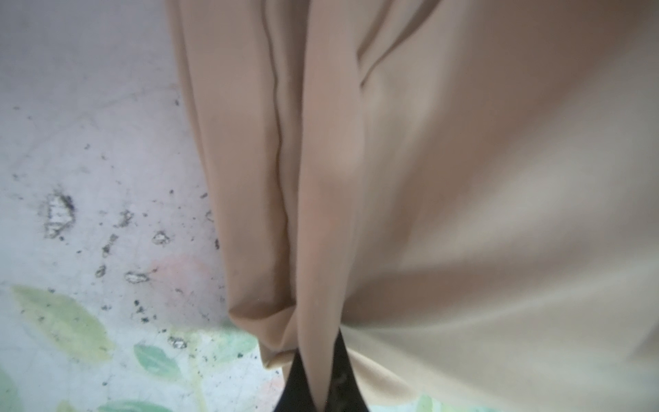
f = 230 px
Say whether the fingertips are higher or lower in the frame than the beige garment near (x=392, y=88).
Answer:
lower
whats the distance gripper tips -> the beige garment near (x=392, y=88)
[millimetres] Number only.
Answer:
88
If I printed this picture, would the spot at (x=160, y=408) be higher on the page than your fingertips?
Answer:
no
